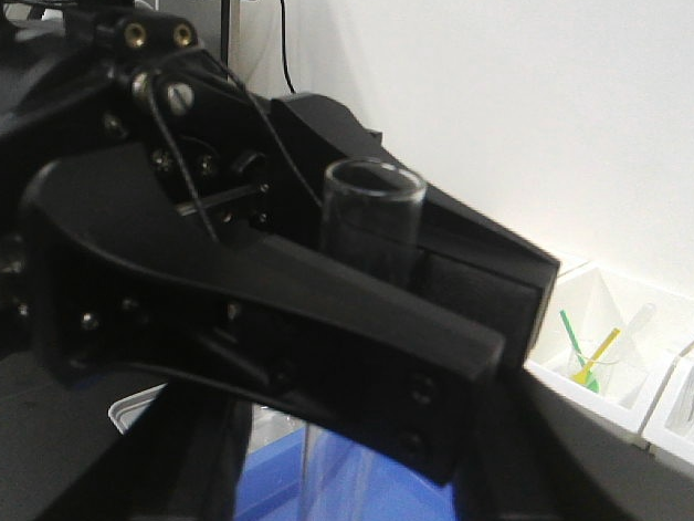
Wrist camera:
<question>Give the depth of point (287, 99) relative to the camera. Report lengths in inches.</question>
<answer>~5.3in</answer>
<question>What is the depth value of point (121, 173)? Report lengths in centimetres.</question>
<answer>~9.5cm</answer>
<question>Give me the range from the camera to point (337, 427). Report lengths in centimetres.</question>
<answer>~8.5cm</answer>
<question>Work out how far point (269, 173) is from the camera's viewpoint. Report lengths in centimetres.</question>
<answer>~13.6cm</answer>
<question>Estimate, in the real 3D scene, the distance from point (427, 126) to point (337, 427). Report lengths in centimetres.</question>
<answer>~83.6cm</answer>
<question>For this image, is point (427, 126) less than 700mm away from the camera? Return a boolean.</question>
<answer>False</answer>
